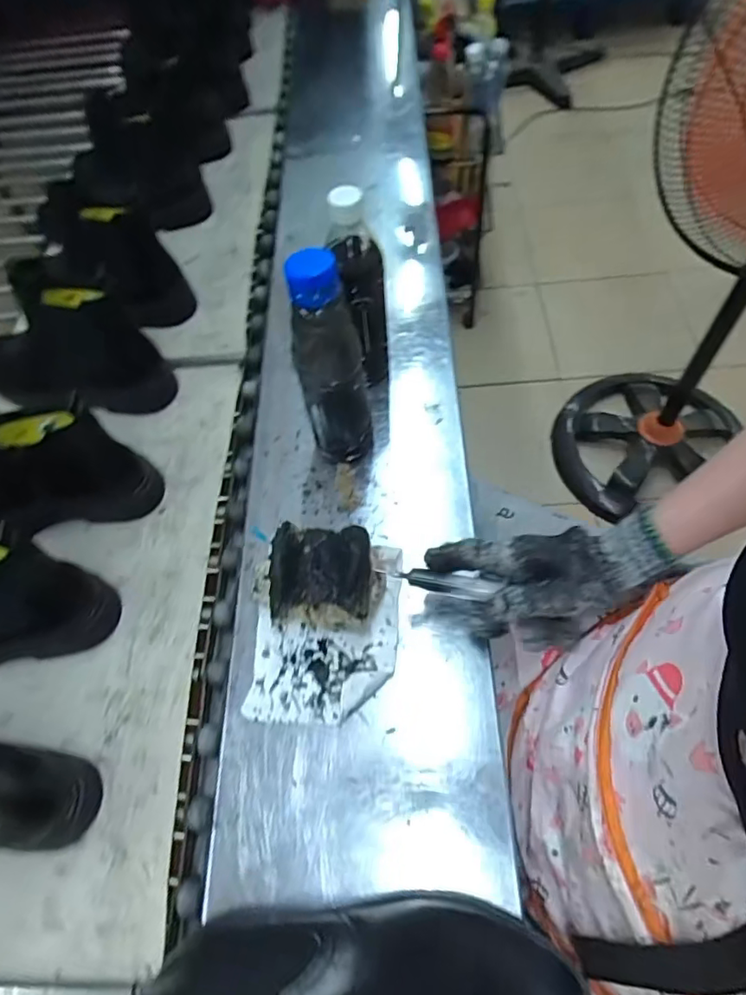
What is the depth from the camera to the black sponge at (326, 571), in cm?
48.2
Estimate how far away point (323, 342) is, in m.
0.478
